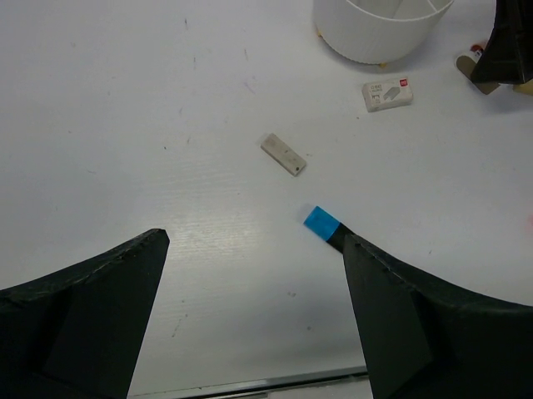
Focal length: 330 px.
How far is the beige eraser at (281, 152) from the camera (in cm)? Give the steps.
True size ≈ 5.8 cm
Endpoints: (264, 138), (302, 170)
Size in pixels = sqrt((302 - 264)^2 + (170 - 138)^2) = 50 px
Distance from the camera = focal length * true size / size in pixels = 330 * 5.8 / 50 = 38.3 cm
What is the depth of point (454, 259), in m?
0.368
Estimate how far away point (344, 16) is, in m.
0.334
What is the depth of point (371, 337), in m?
0.109
